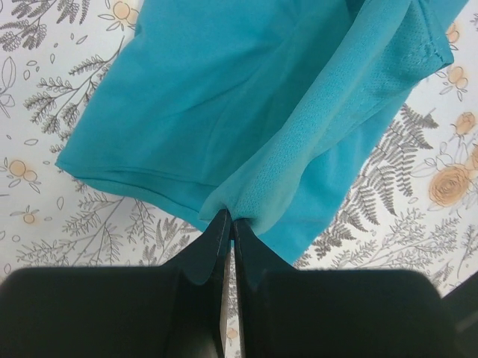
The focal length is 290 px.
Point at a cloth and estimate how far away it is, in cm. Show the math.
Location: (278, 95)
Opposite edges: (139, 17), (372, 146)
Apparent size = sqrt((372 - 139)**2 + (146 - 17)**2) = 266 px
Physical size ~ 19.3 cm
Depth = focal length * physical size / apparent size = 290 * 19.3 / 266 = 21.0 cm
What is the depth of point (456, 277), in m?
0.308
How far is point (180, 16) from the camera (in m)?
0.188
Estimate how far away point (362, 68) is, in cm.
13.6
